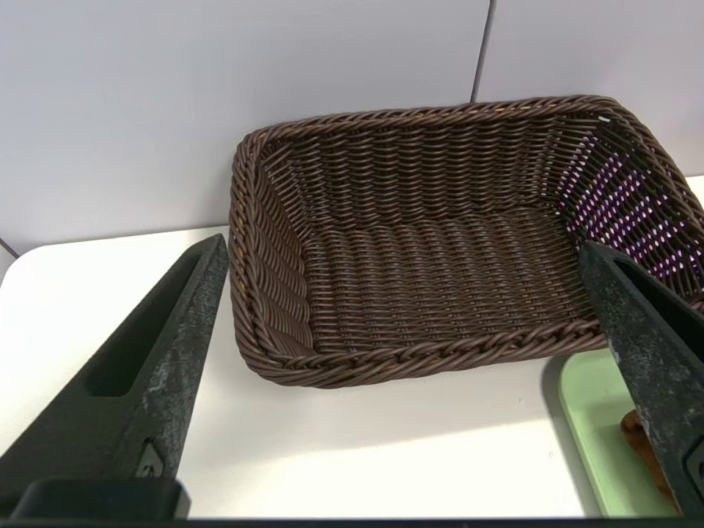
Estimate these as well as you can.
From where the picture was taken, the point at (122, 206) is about 39.8 cm away.
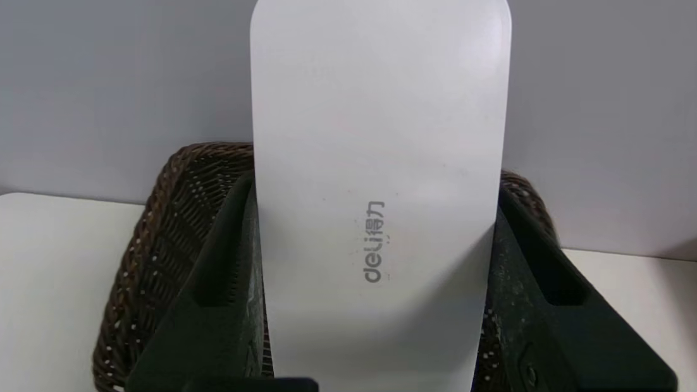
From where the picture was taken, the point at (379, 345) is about 15.8 cm away.
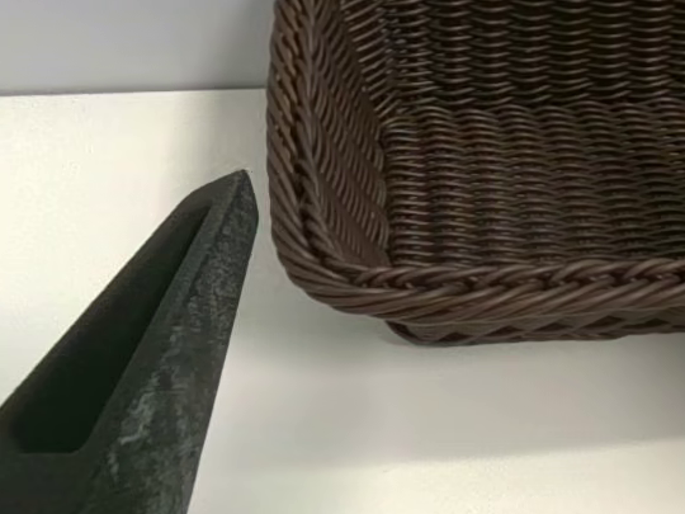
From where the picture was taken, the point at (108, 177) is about 42.0 cm away.
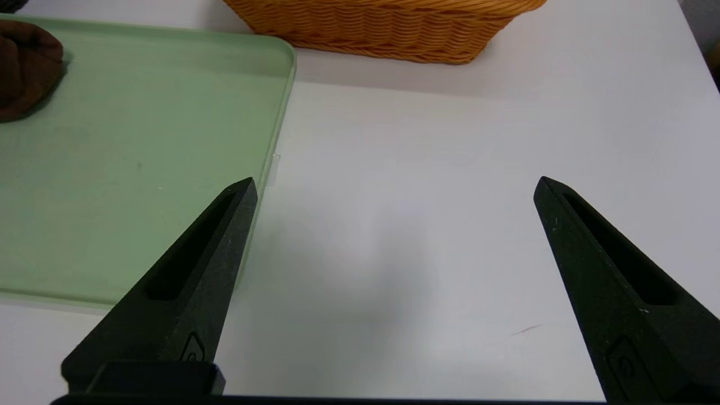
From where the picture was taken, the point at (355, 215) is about 28.1 cm away.
